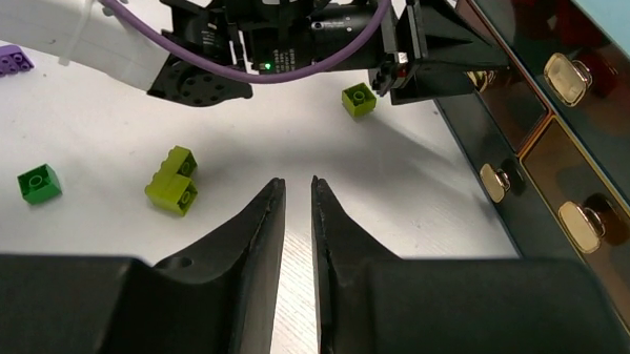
**If a grasp were aimed at the exact centre of this view, on which side of the gripper would the green lego at (38, 184) be, right or left?**
left

**If a hand at the photo's centre retreats from the drawer at (604, 233), does it go left or right?**
left

